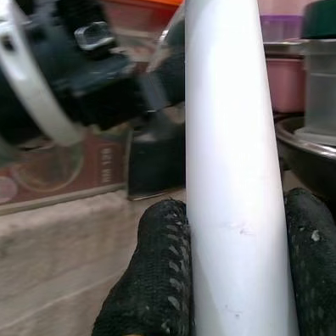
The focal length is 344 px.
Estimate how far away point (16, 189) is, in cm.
42.9
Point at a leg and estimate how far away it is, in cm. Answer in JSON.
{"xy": [236, 160], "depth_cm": 8.7}
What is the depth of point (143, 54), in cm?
48.8
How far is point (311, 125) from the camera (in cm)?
58.6
